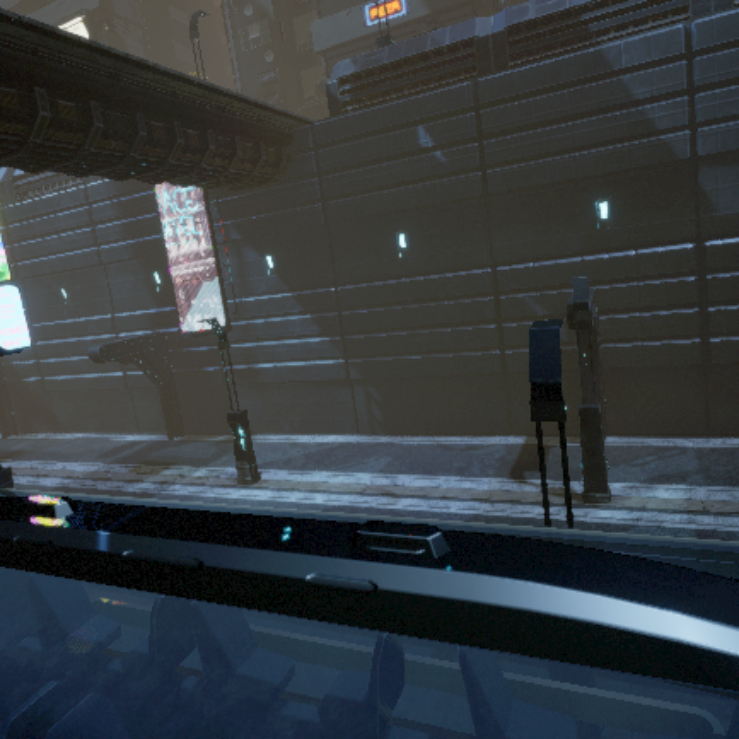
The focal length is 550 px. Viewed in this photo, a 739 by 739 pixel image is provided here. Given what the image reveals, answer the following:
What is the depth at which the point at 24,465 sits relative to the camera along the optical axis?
80.1 ft

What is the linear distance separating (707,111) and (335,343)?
13898 millimetres

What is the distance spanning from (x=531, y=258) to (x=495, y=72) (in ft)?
19.8

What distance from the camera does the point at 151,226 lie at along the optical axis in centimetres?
2353

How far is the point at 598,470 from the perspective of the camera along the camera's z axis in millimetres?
13600

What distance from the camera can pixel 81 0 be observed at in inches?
1428

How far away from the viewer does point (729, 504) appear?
12877 millimetres

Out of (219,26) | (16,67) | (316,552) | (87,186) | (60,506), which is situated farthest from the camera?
(219,26)

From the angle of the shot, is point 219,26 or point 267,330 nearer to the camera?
point 267,330

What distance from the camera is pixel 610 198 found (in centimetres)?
1642

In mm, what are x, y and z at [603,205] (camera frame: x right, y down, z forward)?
(7127, -5018, 16397)

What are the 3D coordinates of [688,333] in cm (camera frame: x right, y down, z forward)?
(954, -110, 1628)

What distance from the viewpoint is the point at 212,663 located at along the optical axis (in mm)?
4292

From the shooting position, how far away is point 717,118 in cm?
1473

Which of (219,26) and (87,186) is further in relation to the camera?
(219,26)

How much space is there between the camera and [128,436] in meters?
26.9

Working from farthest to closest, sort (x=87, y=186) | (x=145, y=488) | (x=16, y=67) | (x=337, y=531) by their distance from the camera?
1. (x=87, y=186)
2. (x=145, y=488)
3. (x=16, y=67)
4. (x=337, y=531)

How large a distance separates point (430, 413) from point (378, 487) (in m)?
4.76

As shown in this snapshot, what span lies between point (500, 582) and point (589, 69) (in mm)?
17423

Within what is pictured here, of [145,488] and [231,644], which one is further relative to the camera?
[145,488]

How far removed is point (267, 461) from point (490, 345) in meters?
9.14

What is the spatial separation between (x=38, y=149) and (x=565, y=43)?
15.0 m

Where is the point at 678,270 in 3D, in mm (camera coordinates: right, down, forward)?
(9123, -2950, 15981)
